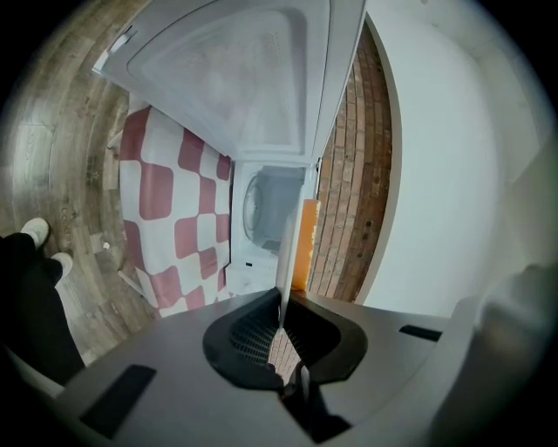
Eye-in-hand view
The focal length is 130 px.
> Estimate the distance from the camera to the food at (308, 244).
10 centimetres.
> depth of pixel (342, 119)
58 centimetres.
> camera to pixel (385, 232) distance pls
56 centimetres.
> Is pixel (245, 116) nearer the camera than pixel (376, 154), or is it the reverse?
Pixel (245, 116).
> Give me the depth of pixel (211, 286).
34 centimetres.
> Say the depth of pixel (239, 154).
31 centimetres.
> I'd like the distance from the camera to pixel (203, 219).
29 centimetres.
